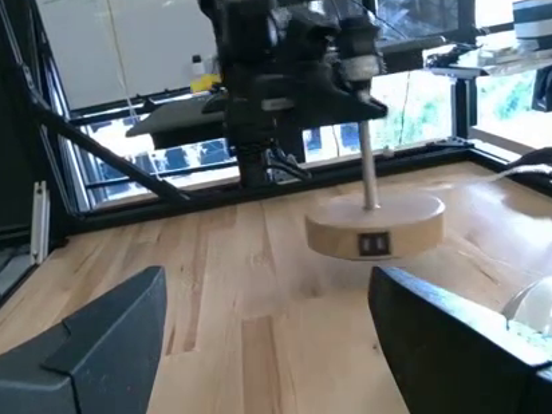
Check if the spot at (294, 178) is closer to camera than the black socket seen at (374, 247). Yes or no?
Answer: No.
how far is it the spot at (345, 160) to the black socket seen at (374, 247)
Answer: 45.2 cm.
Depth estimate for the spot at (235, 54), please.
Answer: 49.6 cm.
